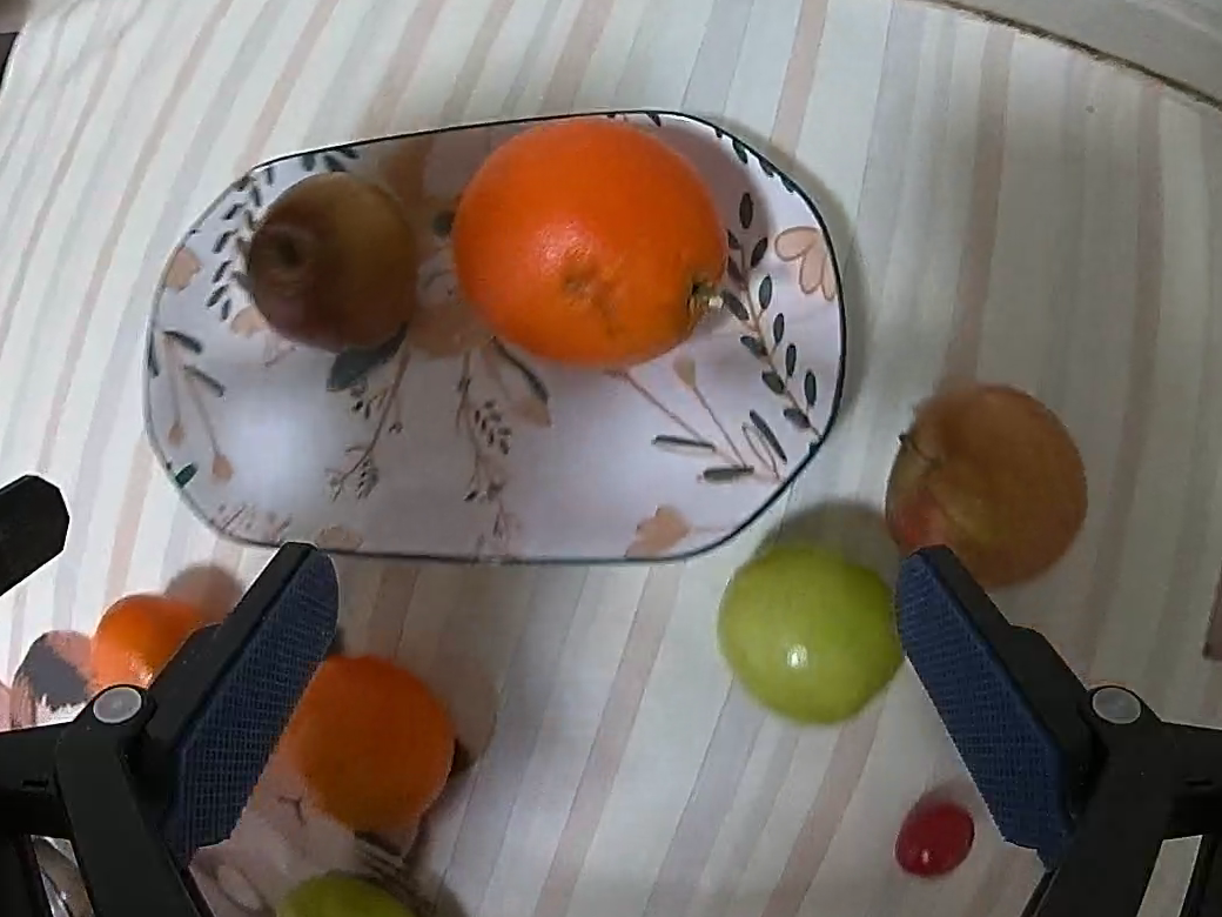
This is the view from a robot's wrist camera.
grip width for the big orange @ [589, 233] (metres):
0.080
measured depth of the big orange @ [589, 233] (metres):
0.193
point-to-point distance the big orange @ [589, 233]–the green fruit @ [804, 626] (metres):
0.127
